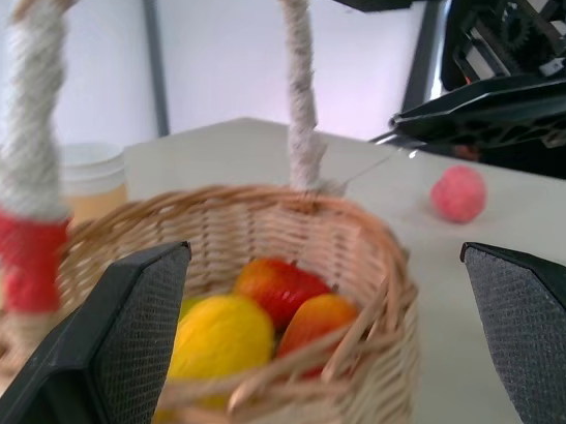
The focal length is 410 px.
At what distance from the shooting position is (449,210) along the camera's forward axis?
0.467 m

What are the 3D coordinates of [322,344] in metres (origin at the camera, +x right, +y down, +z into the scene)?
(0.014, 0.046, 0.139)

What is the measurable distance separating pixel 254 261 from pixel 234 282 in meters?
0.032

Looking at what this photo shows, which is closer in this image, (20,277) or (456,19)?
(20,277)

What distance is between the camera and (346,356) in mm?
136

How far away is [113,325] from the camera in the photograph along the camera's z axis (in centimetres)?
6.3

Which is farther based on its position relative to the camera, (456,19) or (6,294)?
(456,19)

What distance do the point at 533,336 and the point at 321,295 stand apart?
204 millimetres

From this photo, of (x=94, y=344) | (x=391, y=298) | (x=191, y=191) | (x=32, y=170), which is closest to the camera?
(x=94, y=344)

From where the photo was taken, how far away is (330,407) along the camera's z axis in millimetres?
134

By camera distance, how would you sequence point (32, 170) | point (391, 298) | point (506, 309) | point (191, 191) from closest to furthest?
point (506, 309) < point (32, 170) < point (391, 298) < point (191, 191)

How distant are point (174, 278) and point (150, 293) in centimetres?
1.5

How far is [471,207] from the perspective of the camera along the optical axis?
45.8 cm

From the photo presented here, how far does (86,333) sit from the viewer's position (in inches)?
2.43

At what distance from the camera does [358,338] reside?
0.469 ft

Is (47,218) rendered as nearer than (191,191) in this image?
Yes

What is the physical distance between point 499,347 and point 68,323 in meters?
0.084

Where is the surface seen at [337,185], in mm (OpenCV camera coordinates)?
(37, -18, 278)

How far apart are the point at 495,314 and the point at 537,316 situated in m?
0.016

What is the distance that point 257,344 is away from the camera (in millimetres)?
215

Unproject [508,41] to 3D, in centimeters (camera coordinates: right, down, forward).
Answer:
(9.2, -7.0, 16.7)

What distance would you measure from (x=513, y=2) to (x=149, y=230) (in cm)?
24.1

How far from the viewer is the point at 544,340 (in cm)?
6.9
